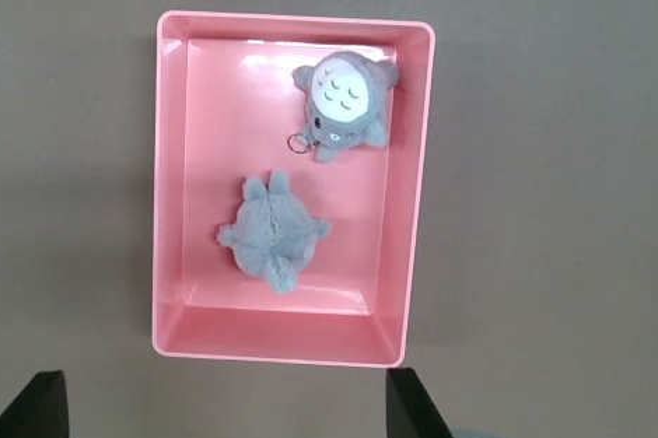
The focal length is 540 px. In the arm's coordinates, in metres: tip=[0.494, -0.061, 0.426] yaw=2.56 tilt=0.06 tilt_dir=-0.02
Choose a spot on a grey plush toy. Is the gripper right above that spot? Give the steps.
Grey plush toy: pixel (273, 235)
Going straight down, the gripper lands at: (267, 182)
Error right in the image ≈ 0.006 m
Error up in the image ≈ -0.047 m
Image right, in the arm's axes = (cos(yaw), sin(yaw)) = (cos(2.56), sin(2.56)) = (-0.836, 0.549)
Image up, in the arm's axes = (-sin(yaw), cos(yaw)) = (-0.549, -0.836)
Move = error right × image right + error up × image up = 0.006 × (-0.836, 0.549) + (-0.047) × (-0.549, -0.836) = (0.021, 0.043) m
Target = tip + move = (0.494, -0.061) + (0.021, 0.043) = (0.515, -0.018) m
Length of the move = √(0.021² + 0.043²) = 0.048 m
Lined up (within 0.02 m)? 0.048 ≥ 0.02, so no
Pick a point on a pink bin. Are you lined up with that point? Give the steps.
Pink bin: pixel (228, 101)
Going straight down, the gripper lands at: (267, 182)
Error right in the image ≈ -0.041 m
Error up in the image ≈ 0.082 m
Image right, in the arm's axes = (cos(yaw), sin(yaw)) = (cos(2.56), sin(2.56)) = (-0.836, 0.549)
Image up, in the arm's axes = (-sin(yaw), cos(yaw)) = (-0.549, -0.836)
Move = error right × image right + error up × image up = -0.041 × (-0.836, 0.549) + 0.082 × (-0.549, -0.836) = (-0.011, -0.091) m
Target = tip + move = (0.494, -0.061) + (-0.011, -0.091) = (0.483, -0.152) m
Length of the move = √((-0.011)² + (-0.091)²) = 0.092 m
Lined up (within 0.02 m)? 0.092 ≥ 0.02, so no
